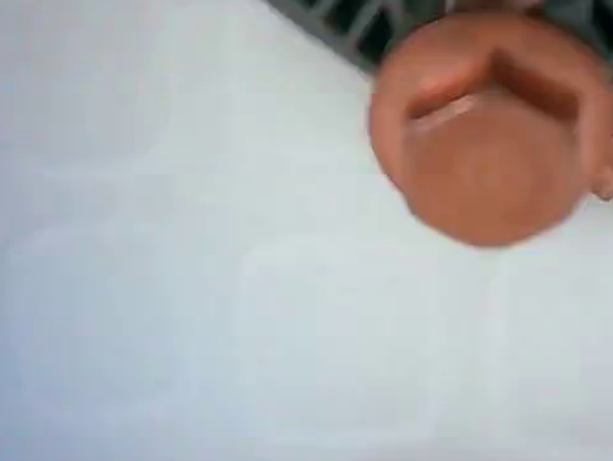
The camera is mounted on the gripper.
Where along the depth axis is the spot at pixel column 226, row 75, counting from the camera? I need it in cm.
Close to 30.7 cm.
Tell me if the spot at pixel column 269, row 147 is nearer to the camera than 60 cm. Return a boolean.
True
What distance separates the spot at pixel column 387, row 438 from the camera? I need it in cm.
It's 30.4 cm away.
The spot at pixel column 183, row 3 to the spot at pixel column 387, row 438, how far? I need it in cm.
Around 25.5 cm, point to point.
What distance is the spot at pixel column 52, row 351 from the camera at? I need it in cm.
It's about 28.9 cm away.
